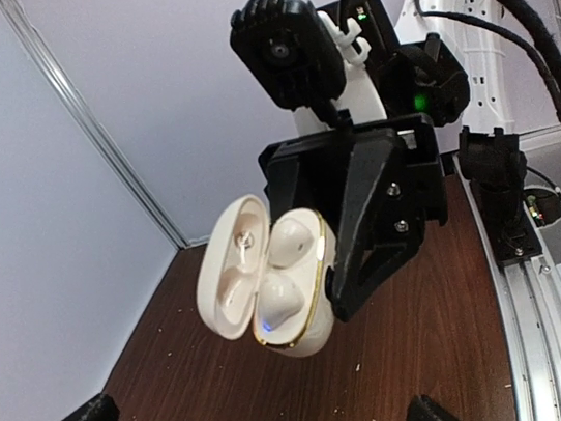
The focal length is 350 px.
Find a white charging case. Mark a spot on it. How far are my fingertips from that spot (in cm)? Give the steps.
Where the fingertips would meet: pixel (262, 419), depth ≈ 9.3 cm
White charging case: pixel (236, 264), depth ≈ 12.6 cm
Forward = object depth - fingertip depth = 12.6 - 9.3 = 3.3 cm
Right of the fingertips ≈ -0.9 cm
Down from the fingertips ≈ -4.4 cm
Straight-line distance = √(forward² + right² + down²) = √(3.3² + (-0.9)² + (-4.4)²) = 5.6 cm
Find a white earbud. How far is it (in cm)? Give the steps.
Location: (292, 241)
Edge pixels: (268, 261), (304, 225)
Size in pixels = √((304 - 268)² + (261 - 225)²) = 51 px
Real size ≈ 1.8 cm
Depth = focal length · real size / size in pixels = 350 · 1.8 / 51 = 12.4 cm
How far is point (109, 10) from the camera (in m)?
0.59
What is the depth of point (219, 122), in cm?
71.1
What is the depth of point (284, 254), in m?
0.12
